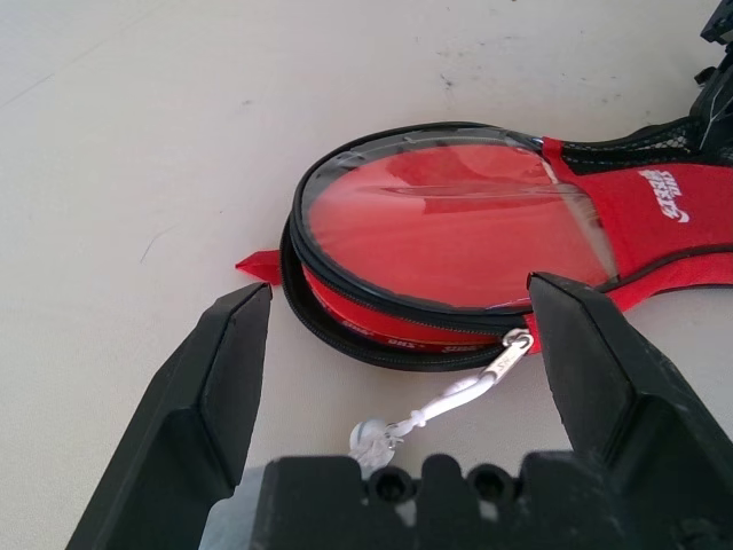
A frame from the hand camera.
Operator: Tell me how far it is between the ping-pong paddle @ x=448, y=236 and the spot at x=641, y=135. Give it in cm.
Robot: 15.9 centimeters
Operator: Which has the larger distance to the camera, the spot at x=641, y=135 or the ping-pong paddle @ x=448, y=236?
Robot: the spot at x=641, y=135
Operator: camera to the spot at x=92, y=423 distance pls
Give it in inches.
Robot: 8.2 inches
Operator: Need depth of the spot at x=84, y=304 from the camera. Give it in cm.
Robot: 25.3 centimeters
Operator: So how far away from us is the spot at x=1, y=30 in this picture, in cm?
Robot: 48.5 centimeters
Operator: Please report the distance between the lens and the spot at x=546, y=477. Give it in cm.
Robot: 6.3 centimeters
